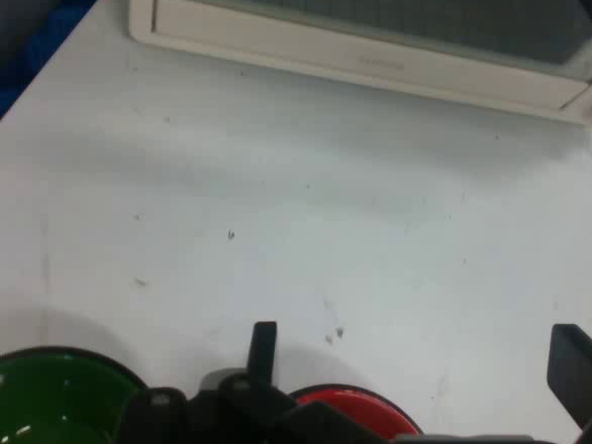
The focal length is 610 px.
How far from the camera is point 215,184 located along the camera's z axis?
0.531m

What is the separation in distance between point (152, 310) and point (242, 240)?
0.310 feet

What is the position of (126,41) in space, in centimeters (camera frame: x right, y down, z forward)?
(-15.3, -16.4, 56.4)

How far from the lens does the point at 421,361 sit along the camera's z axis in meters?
0.515

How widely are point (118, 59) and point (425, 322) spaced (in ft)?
1.178

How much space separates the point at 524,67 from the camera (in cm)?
55.8

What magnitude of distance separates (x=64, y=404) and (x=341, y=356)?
21.0cm

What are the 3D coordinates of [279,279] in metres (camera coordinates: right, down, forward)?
(-0.014, 0.048, 0.512)

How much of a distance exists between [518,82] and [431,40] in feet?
0.312

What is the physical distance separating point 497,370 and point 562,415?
0.068 m

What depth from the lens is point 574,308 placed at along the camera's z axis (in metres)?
0.574

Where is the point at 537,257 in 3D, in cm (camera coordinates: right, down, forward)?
(23.3, 3.5, 58.6)

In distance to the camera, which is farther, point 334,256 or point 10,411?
point 334,256

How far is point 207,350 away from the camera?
0.474m

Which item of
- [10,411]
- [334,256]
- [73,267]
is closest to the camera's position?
[10,411]

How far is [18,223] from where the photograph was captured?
1.562 ft

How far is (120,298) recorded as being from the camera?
0.473 meters

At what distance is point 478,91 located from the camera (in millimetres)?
582

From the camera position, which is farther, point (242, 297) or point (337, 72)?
point (337, 72)

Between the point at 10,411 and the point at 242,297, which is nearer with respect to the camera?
the point at 10,411

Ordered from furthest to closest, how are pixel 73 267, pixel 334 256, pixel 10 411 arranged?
1. pixel 334 256
2. pixel 73 267
3. pixel 10 411

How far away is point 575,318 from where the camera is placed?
569 millimetres

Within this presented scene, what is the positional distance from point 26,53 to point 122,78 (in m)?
0.300
